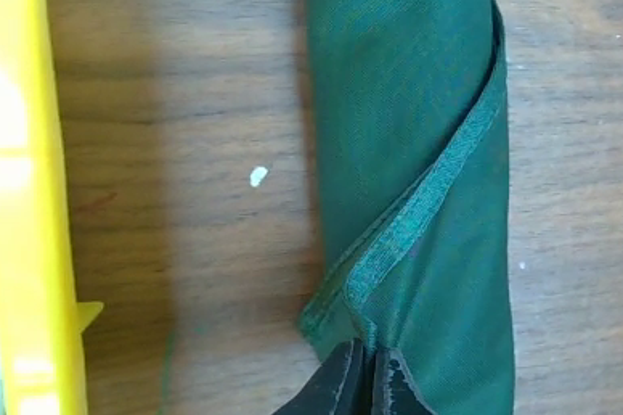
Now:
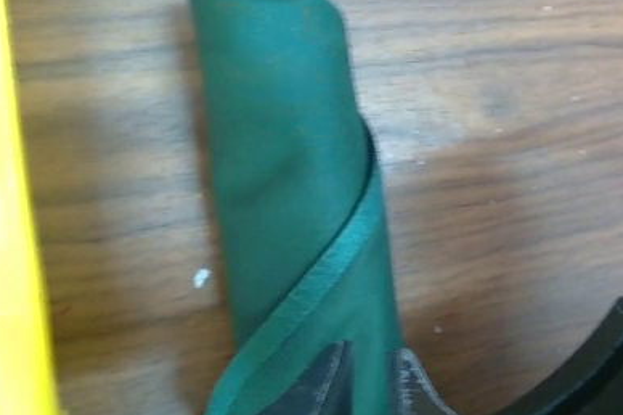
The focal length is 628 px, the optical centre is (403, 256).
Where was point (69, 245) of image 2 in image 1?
[115, 125]
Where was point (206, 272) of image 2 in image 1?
[264, 170]
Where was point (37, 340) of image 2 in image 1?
[51, 207]
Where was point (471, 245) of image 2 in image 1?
[571, 170]
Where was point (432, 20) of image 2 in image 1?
out of view
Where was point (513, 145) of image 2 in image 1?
out of view
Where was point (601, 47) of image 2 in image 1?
out of view
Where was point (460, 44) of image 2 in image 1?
out of view
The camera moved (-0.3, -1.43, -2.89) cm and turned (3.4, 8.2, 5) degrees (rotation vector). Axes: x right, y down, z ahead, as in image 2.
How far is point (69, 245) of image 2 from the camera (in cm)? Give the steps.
In image 1: (115, 125)
Lens distortion: small
Corrected for the turn = (115, 125) rotated by (-3.4, -8.2, -5) degrees = (-8, 186)
Disparity in x = -8 - 69 = -77 px
Pixels from centre = -8 - 403 = -411 px
Depth = (focal length * move right - pixels from centre * move ahead) / disparity = (628 * (-0.3) - (-411) * (-2.89)) / (-77) = (-188.4 - 1187.79) / (-77) = -1376.19 / (-77) = 17.9 cm
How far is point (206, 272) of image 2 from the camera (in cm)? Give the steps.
In image 1: (264, 170)
Lens distortion: small
Corrected for the turn = (264, 170) rotated by (-3.4, -8.2, -5) degrees = (161, 222)
Disparity in y = 222 - 272 = -50 px
Pixels from centre = 222 - 256 = -34 px
Depth = (focal length * move down - pixels from centre * move ahead) / disparity = (628 * (-1.43) - (-34) * (-2.89)) / (-50) = (-898.04 - 98.26) / (-50) = -996.3 / (-50) = 19.9 cm
